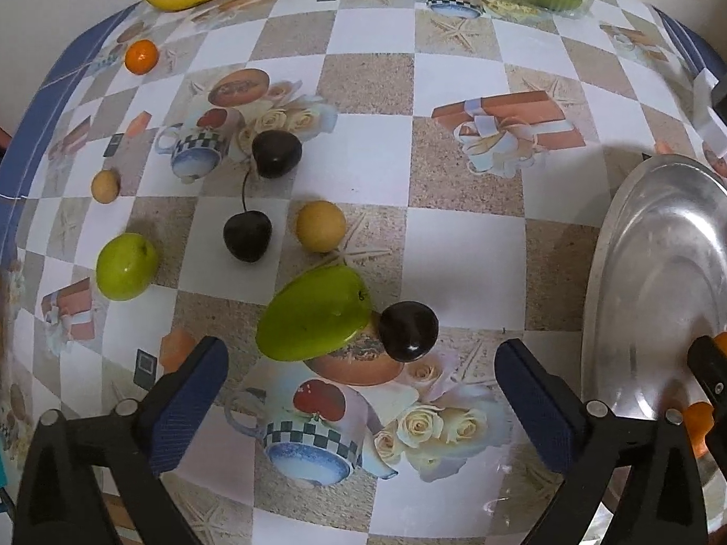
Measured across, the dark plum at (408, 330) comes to 2.7cm.
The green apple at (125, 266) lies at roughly 15.0cm from the camera.
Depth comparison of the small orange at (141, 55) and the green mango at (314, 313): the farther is the small orange.
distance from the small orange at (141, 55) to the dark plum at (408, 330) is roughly 33.6cm
